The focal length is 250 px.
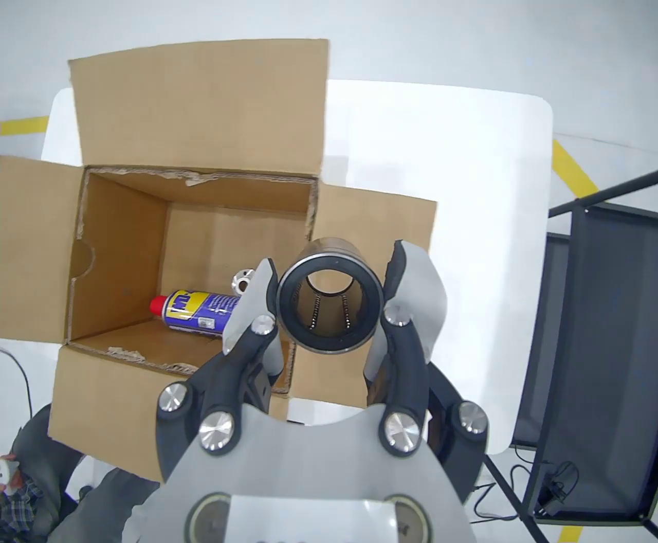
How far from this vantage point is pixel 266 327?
3.49 inches

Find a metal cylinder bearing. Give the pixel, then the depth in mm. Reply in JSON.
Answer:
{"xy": [331, 301], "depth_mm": 140}

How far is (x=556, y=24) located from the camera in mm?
950

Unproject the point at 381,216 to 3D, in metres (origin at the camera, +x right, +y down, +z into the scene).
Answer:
(0.062, -0.046, 0.249)

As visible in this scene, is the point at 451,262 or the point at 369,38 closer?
the point at 451,262

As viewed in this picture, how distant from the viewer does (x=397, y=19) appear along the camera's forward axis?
1050 mm

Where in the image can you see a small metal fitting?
(241, 279)

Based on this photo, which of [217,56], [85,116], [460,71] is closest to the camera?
[217,56]

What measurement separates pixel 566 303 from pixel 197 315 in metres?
0.814

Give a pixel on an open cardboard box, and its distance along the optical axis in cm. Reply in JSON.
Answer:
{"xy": [197, 107], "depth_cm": 24.5}

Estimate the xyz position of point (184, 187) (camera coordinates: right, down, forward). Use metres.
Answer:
(-0.187, -0.104, 0.338)

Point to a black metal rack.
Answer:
(595, 329)

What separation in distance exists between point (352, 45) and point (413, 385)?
1442 millimetres

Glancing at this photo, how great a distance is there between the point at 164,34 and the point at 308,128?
160.1 centimetres

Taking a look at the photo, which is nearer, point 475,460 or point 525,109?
point 475,460

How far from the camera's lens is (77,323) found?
30.7 centimetres

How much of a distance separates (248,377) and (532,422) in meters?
1.272

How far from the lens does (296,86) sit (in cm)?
22.6

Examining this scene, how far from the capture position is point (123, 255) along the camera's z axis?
1.204 feet

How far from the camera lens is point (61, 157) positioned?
476 mm

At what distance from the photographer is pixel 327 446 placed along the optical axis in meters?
0.057
